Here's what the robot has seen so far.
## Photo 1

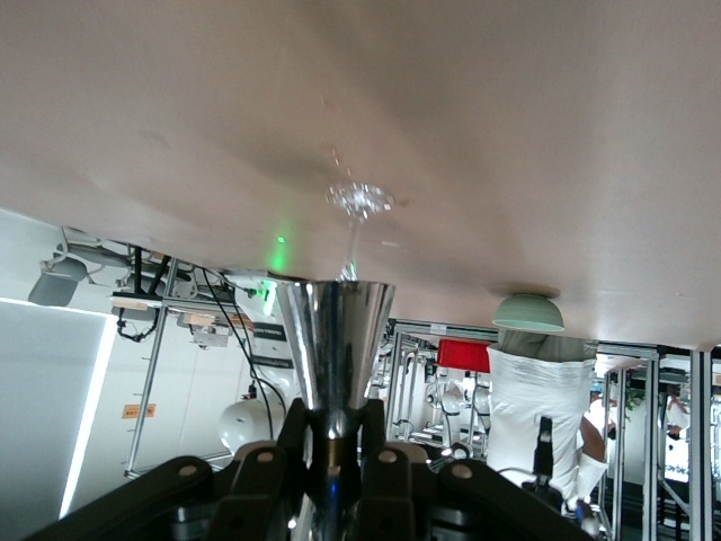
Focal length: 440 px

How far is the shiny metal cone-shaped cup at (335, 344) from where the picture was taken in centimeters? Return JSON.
{"answer_cm": 13.2}
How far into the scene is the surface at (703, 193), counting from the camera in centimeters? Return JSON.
{"answer_cm": 33.3}
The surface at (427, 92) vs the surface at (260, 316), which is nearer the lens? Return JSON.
{"answer": "surface at (427, 92)"}
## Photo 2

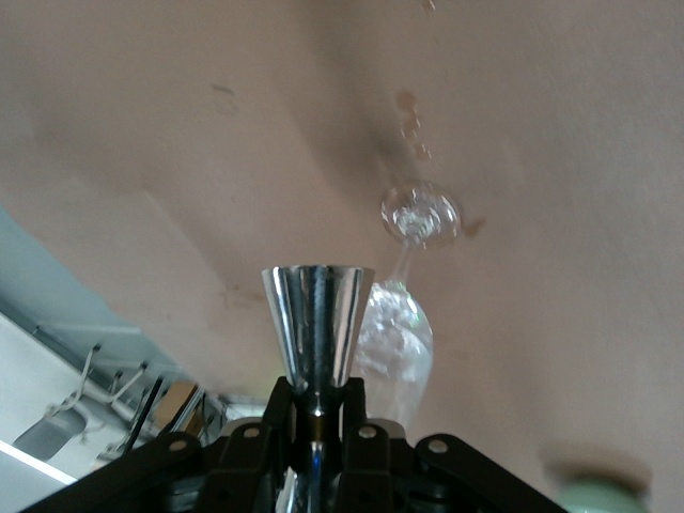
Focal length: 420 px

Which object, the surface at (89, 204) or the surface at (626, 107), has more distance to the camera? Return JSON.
{"answer": "surface at (89, 204)"}
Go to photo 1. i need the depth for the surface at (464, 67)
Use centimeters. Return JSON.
{"answer_cm": 23.2}
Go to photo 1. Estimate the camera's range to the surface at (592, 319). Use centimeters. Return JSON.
{"answer_cm": 102.0}
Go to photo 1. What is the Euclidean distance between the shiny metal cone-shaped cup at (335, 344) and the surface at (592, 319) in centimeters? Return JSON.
{"answer_cm": 104.6}
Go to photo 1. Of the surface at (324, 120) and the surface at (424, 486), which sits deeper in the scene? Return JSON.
{"answer": "surface at (324, 120)"}
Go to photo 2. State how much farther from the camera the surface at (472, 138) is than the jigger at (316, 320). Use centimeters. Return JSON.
{"answer_cm": 16.2}
